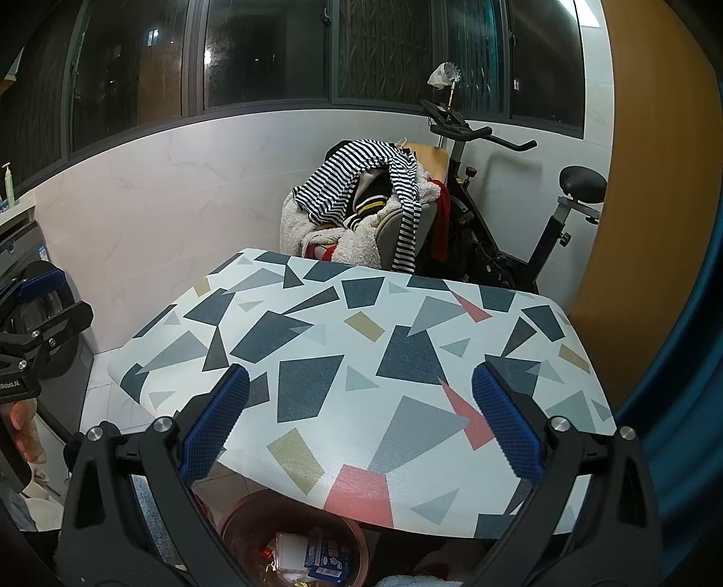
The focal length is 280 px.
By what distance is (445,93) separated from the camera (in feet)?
4.629

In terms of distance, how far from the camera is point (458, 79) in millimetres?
1277

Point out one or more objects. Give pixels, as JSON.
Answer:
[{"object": "bin", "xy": [240, 528]}]

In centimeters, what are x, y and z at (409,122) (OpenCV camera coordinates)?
(27.0, -94.5, 135.7)

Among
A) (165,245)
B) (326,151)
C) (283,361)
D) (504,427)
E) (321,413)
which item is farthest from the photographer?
(326,151)

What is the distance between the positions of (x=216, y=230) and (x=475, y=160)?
1392 mm

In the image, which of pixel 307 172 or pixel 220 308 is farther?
pixel 307 172

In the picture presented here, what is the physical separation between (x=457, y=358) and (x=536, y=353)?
17.0cm

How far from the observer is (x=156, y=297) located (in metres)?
1.103

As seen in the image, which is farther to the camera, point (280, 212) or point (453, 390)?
point (280, 212)

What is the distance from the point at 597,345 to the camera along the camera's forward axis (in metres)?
0.505

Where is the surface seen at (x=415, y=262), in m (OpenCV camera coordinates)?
(0.228, -0.115, 1.159)

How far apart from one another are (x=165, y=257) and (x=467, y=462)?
1.349 metres

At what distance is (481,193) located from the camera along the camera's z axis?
1.375 m

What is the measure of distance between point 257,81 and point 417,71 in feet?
3.440

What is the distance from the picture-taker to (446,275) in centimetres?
125.0

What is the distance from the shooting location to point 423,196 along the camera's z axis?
933 mm

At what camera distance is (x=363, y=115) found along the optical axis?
4.000ft
